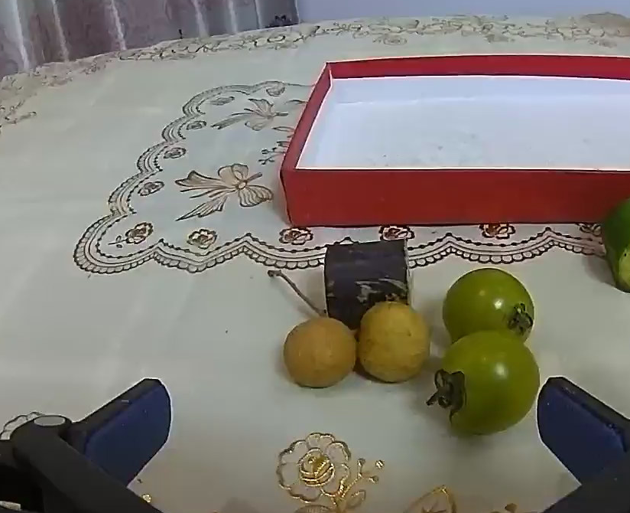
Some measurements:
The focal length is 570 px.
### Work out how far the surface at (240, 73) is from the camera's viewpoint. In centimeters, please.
54.4

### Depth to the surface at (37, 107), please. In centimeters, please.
56.5

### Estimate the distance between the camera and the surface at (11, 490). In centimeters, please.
8.6

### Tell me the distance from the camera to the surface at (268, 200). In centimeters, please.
33.2

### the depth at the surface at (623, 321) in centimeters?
21.9

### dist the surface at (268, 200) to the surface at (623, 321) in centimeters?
20.4

